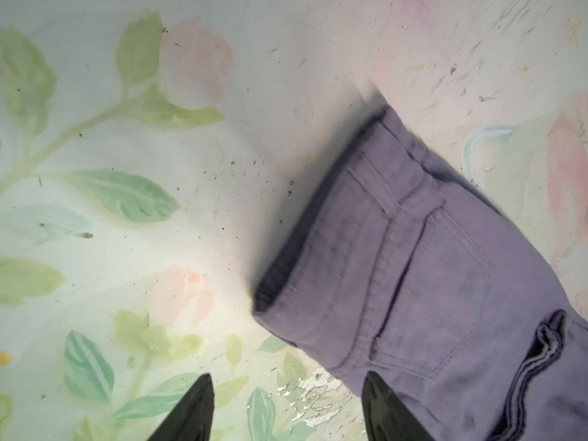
Q: Let me know the depth of the spot at (5, 287).
A: It's 4.9 inches away.
Q: Report the depth value at the spot at (407, 163).
A: 7.9 inches, roughly.
Q: How far off is the trousers at pixel (420, 268) from whoever took this picture?
A: I'd say 8.2 inches.
